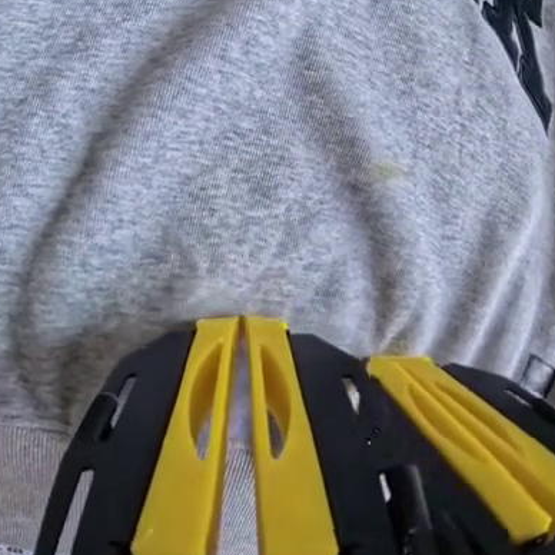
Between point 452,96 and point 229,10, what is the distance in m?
0.121

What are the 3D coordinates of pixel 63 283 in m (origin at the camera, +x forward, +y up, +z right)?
(0.145, -0.001, -0.085)

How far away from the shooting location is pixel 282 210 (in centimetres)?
16.9

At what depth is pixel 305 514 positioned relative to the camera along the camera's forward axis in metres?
0.065

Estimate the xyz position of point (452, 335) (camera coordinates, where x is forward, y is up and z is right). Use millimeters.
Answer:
(207, -30, 96)

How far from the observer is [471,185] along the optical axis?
204 millimetres

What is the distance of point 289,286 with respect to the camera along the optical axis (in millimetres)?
172

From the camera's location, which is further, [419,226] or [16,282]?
[419,226]

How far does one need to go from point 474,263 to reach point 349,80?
116mm

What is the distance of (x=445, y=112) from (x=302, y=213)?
0.100 meters

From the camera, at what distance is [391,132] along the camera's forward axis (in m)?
0.183

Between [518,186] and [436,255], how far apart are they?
3.07 inches

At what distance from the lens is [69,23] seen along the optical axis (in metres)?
0.137

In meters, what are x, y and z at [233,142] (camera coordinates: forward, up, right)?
(0.160, 0.056, -0.017)

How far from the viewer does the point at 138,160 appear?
14.8 centimetres

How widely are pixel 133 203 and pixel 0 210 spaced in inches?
2.20

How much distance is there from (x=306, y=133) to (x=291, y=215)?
0.037 metres

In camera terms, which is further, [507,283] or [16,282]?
[507,283]

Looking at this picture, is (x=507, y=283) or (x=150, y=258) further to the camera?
(x=507, y=283)

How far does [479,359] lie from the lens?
0.728 ft

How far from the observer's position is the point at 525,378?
0.241m
